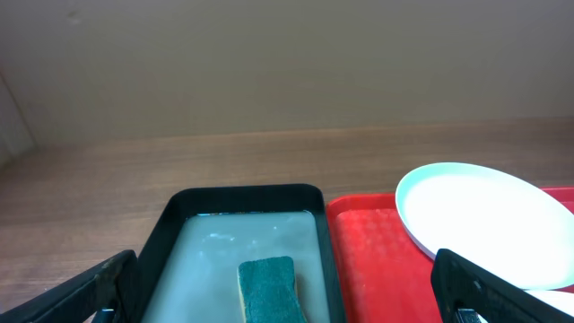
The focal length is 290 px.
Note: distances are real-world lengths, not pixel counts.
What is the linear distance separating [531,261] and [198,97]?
0.573 meters

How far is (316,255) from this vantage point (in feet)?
1.043

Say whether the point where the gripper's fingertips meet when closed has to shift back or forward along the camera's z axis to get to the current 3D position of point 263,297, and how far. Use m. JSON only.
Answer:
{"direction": "forward", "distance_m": 0.150}

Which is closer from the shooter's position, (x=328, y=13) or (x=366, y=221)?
(x=366, y=221)

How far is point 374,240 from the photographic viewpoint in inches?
13.23

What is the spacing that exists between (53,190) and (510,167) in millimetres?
737

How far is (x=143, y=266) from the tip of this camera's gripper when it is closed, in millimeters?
239

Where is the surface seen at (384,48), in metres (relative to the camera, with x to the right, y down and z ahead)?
(0.186, -0.217, 0.555)

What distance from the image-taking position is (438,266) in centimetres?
9.2

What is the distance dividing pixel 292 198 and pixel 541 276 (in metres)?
0.263

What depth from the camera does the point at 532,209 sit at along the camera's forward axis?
336 millimetres

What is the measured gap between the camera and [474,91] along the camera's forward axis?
0.606m

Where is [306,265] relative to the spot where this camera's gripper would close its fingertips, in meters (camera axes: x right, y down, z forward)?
(0.021, 0.075, 0.212)

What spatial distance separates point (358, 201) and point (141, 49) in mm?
479

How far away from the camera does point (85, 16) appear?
20.21 inches

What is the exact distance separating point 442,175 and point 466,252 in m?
0.114

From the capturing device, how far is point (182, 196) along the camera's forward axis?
14.49 inches

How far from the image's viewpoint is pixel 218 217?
0.381 meters

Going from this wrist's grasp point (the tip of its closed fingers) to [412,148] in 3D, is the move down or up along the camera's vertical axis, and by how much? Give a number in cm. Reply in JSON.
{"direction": "up", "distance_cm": 5.9}

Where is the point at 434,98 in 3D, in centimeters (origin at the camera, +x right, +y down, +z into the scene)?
(30.9, -13.5, 60.9)

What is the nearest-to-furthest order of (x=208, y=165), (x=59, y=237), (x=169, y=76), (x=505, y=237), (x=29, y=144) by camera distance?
1. (x=505, y=237)
2. (x=59, y=237)
3. (x=208, y=165)
4. (x=169, y=76)
5. (x=29, y=144)

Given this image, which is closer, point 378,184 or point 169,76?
point 378,184

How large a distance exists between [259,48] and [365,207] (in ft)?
1.166

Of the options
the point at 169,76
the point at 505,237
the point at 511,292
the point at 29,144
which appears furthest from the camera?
the point at 29,144

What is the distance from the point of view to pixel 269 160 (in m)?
0.521

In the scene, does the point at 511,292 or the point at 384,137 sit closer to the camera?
the point at 511,292

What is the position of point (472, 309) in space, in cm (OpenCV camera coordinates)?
(4.9, 3.9, 7.7)
